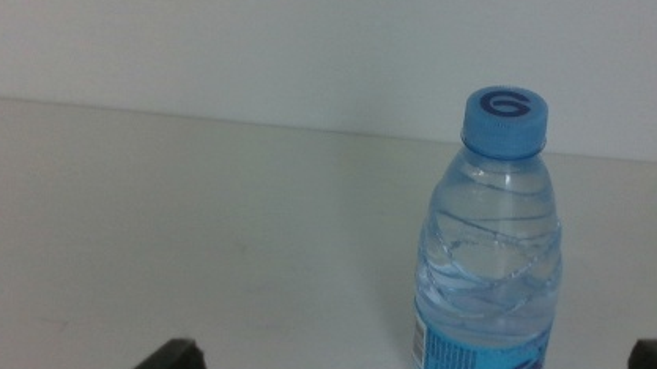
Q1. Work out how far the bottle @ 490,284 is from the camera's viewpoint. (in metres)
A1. Somewhere near 0.282 m.

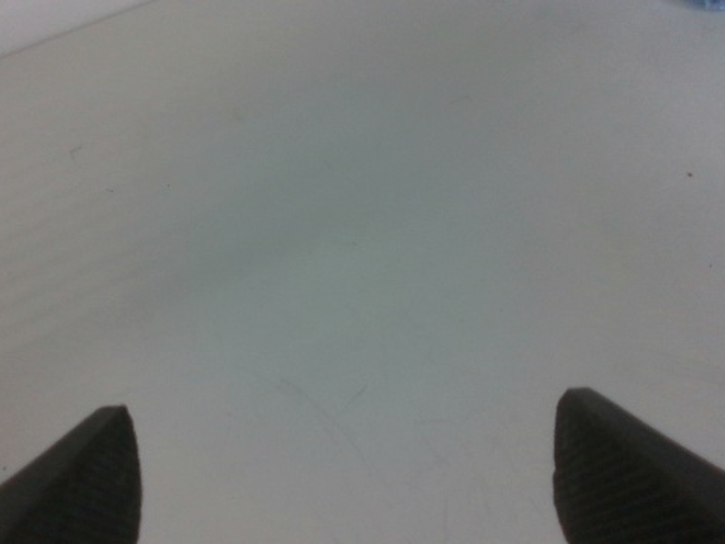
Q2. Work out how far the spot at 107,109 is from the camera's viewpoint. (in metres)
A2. Somewhere near 0.504 m.

